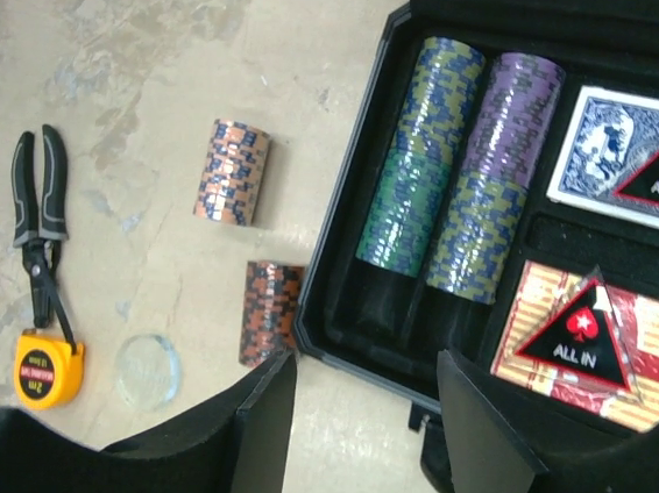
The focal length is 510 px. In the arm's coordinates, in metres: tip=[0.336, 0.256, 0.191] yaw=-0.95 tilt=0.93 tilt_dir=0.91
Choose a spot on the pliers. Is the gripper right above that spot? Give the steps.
Pliers: pixel (41, 229)
Spot straight below the gripper: (466, 328)
Error right in the image ≈ -0.363 m
Error up in the image ≈ 0.080 m
Image right, in the arm's axes = (cos(yaw), sin(yaw)) = (cos(-0.95), sin(-0.95)) = (0.582, -0.813)
Image up, in the arm's axes = (-sin(yaw), cos(yaw)) = (0.813, 0.582)
Move = error right * image right + error up * image up = -0.363 * (0.582, -0.813) + 0.080 * (0.813, 0.582) = (-0.146, 0.342) m
Target = tip + move = (0.336, 0.256) + (-0.146, 0.342) = (0.190, 0.598) m
Distance to move = sqrt((-0.146)^2 + 0.342^2) = 0.372 m
Lined up (within 0.02 m)? 0.372 >= 0.02, so no
